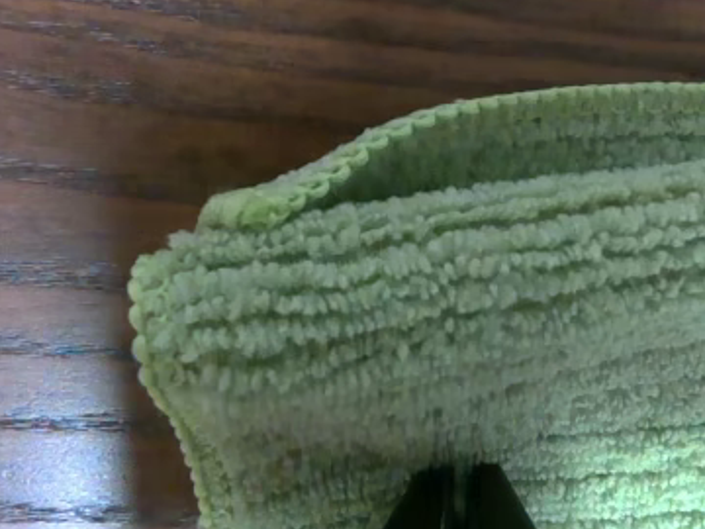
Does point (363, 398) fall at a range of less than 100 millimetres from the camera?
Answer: yes
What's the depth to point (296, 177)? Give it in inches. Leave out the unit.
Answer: 3.2
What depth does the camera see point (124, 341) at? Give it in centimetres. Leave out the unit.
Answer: 8.9
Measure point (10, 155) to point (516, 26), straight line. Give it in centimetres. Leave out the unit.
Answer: 6.6
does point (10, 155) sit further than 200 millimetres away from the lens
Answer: no
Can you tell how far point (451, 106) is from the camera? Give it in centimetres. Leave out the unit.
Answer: 8.2
